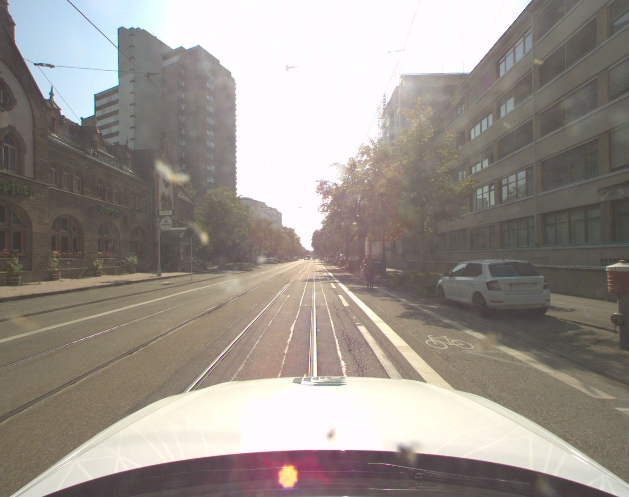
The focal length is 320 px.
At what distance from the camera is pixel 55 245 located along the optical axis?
19218mm

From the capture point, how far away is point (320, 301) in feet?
36.1

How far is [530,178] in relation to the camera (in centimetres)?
2733

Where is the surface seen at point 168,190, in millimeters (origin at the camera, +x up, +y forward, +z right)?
(5809, 32831, -14808)

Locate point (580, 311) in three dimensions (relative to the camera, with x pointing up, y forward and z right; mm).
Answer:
(-1607, 8325, 6889)

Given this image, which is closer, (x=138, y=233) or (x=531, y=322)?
(x=531, y=322)

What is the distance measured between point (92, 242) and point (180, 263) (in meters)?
8.87

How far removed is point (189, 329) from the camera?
6.81m

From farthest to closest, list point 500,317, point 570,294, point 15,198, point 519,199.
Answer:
point 519,199 → point 15,198 → point 570,294 → point 500,317

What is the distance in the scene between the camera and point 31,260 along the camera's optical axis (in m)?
16.8

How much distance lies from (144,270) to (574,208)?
33932 mm

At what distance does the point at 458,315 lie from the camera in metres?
8.73

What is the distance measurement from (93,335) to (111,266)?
20.3m

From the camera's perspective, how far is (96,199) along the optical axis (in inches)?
885

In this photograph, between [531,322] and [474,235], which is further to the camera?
[474,235]

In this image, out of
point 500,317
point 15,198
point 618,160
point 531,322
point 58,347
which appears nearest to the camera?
point 58,347

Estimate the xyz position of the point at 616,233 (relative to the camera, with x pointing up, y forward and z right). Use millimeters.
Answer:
(864, 19421, 18135)

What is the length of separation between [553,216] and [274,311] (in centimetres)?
2541

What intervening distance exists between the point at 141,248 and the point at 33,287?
14.7m

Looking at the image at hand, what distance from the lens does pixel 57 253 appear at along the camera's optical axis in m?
18.6

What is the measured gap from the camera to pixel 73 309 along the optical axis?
34.9ft

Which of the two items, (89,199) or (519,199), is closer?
(89,199)

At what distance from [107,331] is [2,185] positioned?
13.8m
